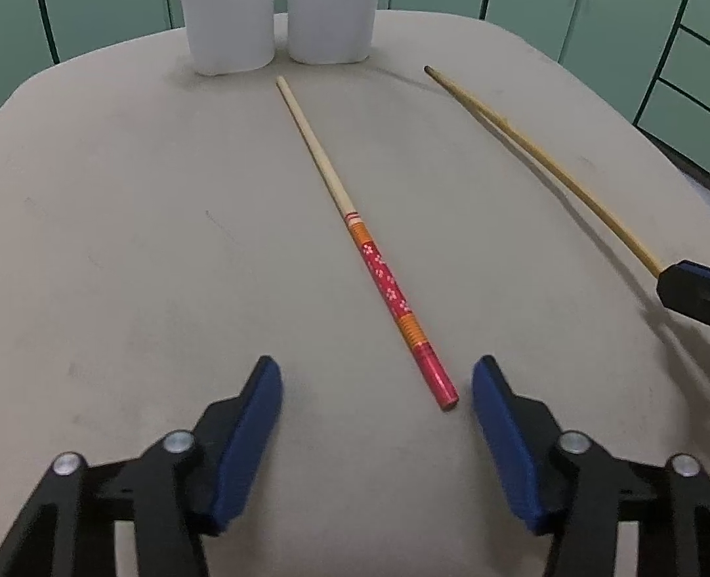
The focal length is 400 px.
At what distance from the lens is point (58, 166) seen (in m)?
0.20

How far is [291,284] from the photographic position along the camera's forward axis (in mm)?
149

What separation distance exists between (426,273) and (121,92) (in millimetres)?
275

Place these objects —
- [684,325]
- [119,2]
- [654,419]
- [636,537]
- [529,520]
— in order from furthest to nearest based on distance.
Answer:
1. [119,2]
2. [684,325]
3. [654,419]
4. [636,537]
5. [529,520]

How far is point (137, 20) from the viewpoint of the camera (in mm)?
1112

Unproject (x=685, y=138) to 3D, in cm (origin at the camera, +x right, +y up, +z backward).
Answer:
(123.0, 54.8, -105.1)

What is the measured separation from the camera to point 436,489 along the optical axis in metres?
0.11

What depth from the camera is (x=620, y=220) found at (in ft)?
0.59

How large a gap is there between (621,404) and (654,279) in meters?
0.07

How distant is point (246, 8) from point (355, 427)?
0.27 m

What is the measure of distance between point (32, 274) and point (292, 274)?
131 millimetres

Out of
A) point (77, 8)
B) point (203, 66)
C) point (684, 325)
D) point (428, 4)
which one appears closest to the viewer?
point (684, 325)

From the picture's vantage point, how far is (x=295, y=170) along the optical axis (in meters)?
0.19

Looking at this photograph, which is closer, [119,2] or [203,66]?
[203,66]

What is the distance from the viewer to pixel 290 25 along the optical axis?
25.0cm

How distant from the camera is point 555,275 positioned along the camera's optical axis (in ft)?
0.51

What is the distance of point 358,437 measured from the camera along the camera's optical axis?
0.382 feet

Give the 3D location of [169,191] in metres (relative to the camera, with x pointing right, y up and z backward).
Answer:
(-0.091, 0.046, -0.179)

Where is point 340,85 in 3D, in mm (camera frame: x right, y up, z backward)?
(-11, 136, -247)

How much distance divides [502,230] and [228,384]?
0.424 feet

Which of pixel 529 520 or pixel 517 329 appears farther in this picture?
pixel 517 329

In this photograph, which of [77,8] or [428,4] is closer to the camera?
[77,8]

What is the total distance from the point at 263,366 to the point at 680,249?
217mm
